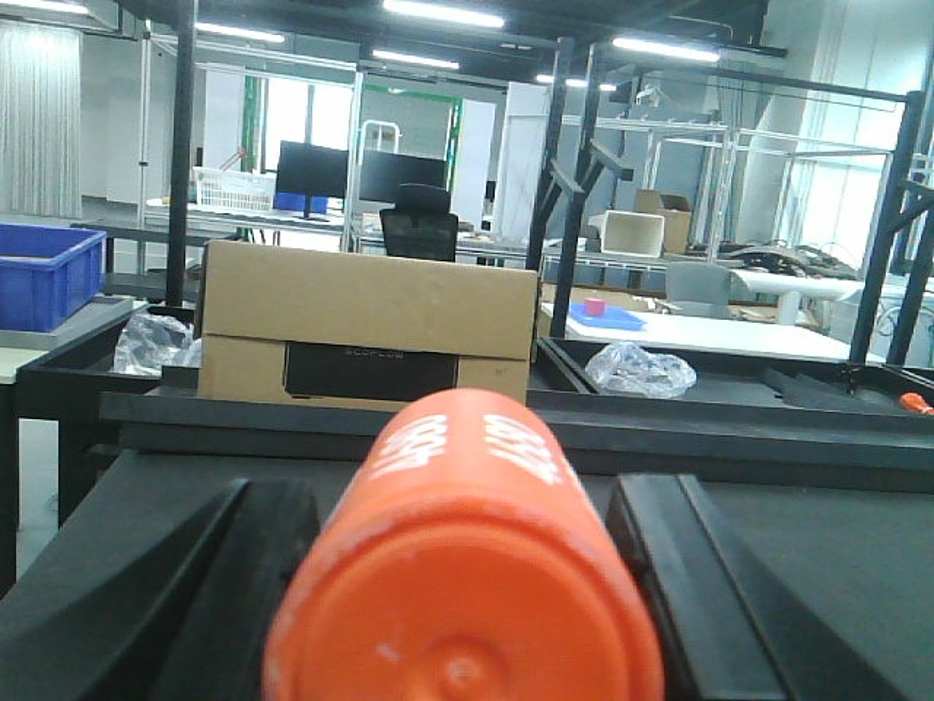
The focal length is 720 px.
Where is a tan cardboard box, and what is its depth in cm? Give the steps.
Pixel: (307, 327)
Edge pixels: (204, 318), (531, 348)
Span in the image = √((531 - 204)² + (348 - 318)²) = 328 px
Actual span ≈ 44.1 cm
Distance from the camera = focal length × actual span / span in the image = 720 × 44.1 / 328 = 96.8 cm
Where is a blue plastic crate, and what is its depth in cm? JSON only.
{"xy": [50, 266], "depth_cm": 138.3}
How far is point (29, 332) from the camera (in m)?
1.378
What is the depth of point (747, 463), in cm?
106.7
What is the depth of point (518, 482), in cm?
9.1
